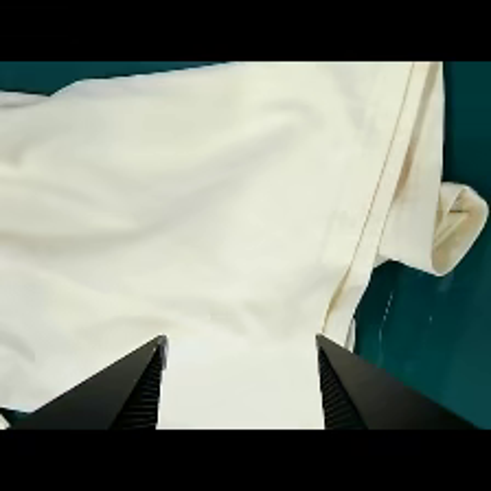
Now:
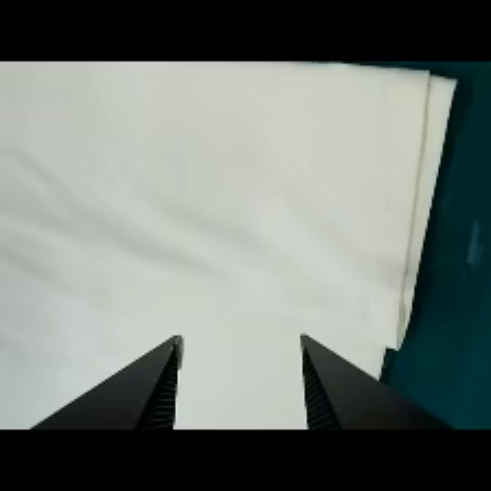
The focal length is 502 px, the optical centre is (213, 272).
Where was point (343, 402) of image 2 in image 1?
on the gripper
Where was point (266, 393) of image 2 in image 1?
out of view
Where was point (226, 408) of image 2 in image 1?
out of view
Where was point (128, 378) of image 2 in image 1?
on the gripper
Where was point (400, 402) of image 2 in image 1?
on the gripper
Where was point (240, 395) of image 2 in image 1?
out of view
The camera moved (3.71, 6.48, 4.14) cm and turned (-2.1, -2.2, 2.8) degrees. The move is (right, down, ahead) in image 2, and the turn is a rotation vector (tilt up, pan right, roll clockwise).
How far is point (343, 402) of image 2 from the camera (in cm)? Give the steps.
Match in image 1: it moves with the camera, so can't triangulate
Estimated depth ≈ 11.8 cm
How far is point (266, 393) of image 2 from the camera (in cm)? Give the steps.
Match in image 1: out of view, so can't triangulate
Estimated depth ≈ 32.4 cm
